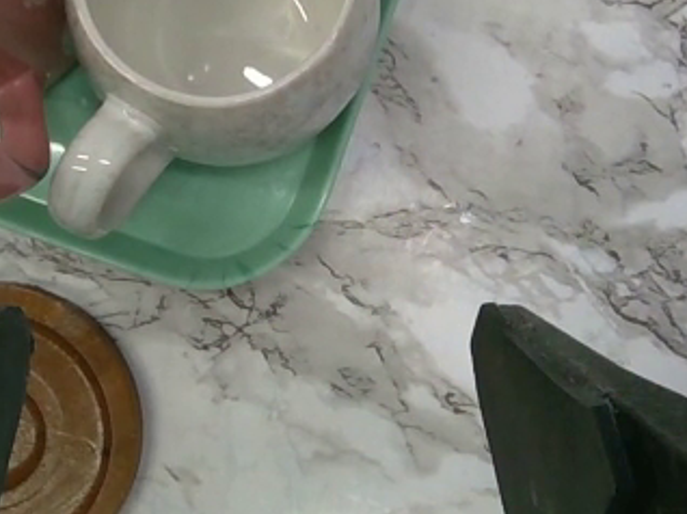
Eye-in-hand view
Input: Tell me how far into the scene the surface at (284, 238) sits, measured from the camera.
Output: roughly 0.300 metres
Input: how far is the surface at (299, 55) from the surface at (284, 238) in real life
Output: roughly 0.066 metres
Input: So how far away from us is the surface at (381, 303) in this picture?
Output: roughly 0.315 metres
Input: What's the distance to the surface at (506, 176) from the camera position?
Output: roughly 0.317 metres
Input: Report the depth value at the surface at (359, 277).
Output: roughly 0.315 metres
